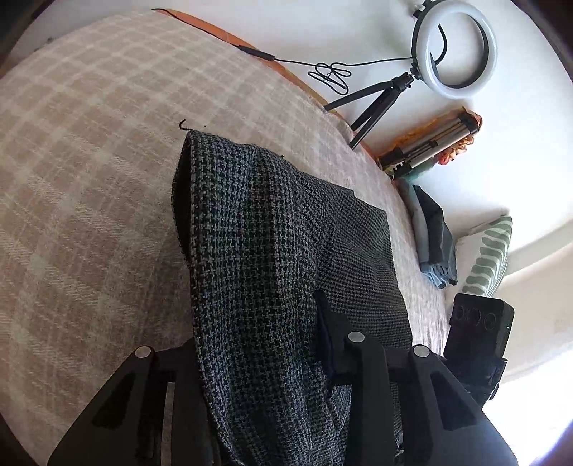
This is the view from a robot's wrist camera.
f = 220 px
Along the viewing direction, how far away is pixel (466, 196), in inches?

~22.7 in

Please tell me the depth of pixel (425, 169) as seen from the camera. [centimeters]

~46.3 cm

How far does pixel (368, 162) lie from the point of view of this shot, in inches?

~16.8 in

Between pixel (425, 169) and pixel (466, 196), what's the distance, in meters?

~0.313 m

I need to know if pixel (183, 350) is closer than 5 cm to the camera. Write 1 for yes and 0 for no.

0

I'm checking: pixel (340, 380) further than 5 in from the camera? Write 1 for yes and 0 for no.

0

